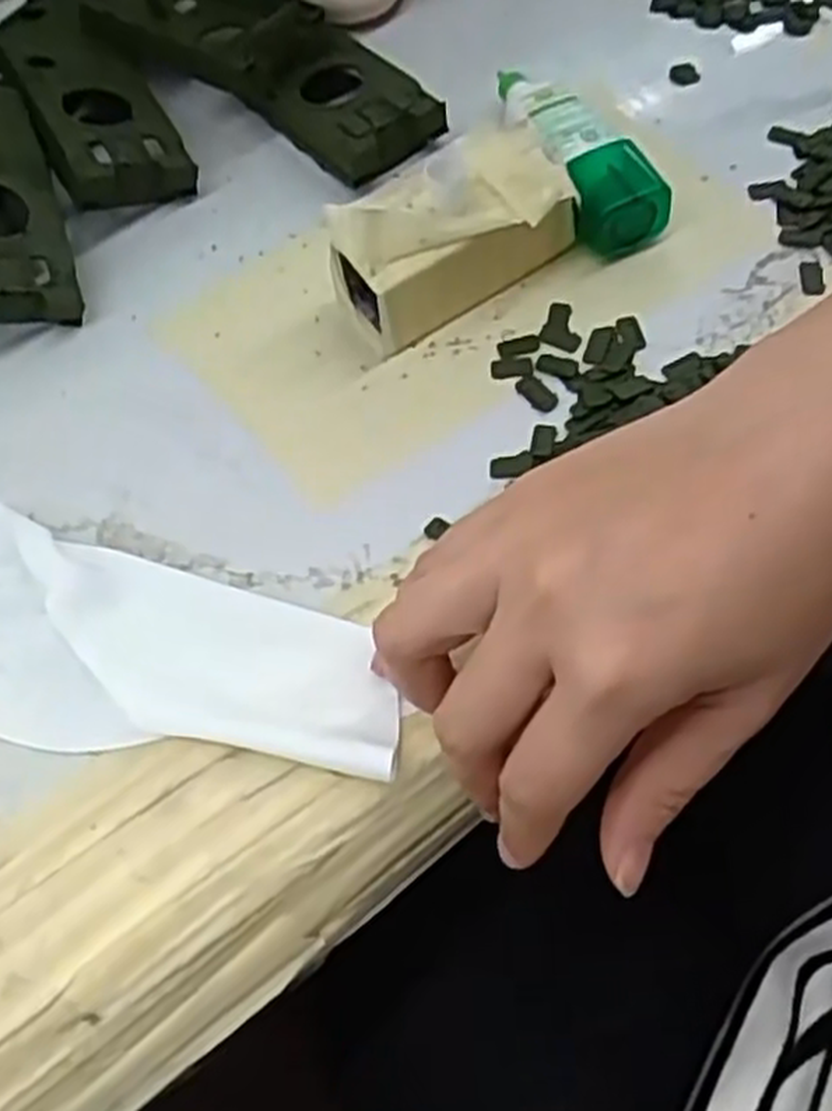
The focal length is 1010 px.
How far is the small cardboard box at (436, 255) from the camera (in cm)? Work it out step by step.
Edge pixels: (336, 298), (565, 170)
True size ≈ 8.9 cm
Apparent size = √((565 − 336)² + (298 − 170)²) = 262 px
Depth = focal length × true size / apparent size = 1010 × 8.9 / 262 = 34.3 cm
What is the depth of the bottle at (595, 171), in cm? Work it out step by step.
Edge pixels: (515, 70), (626, 256)
True size ≈ 7.8 cm
Apparent size = √((626 − 515)² + (256 − 70)²) = 217 px
Depth = focal length × true size / apparent size = 1010 × 7.8 / 217 = 36.3 cm
